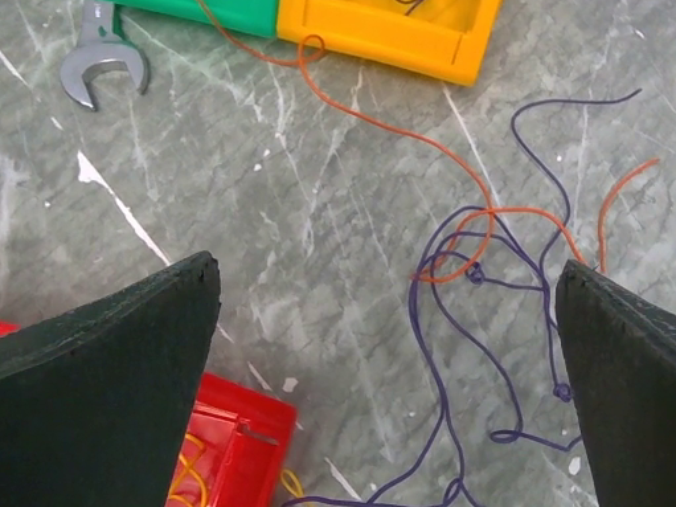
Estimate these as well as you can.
the yellow bin at (340, 5) along-axis offset from the gripper tips ... 8.2 inches
forward fingertip travel left to the wrench at (102, 54) ... 7.7 inches
jaw tip to the red plastic bin at (242, 422) distance ... 4.5 inches
side offset from the jaws to the wrench at (102, 54) ... left 7.0 inches
sideways move to the yellow bin at (340, 5) ... left 1.4 inches
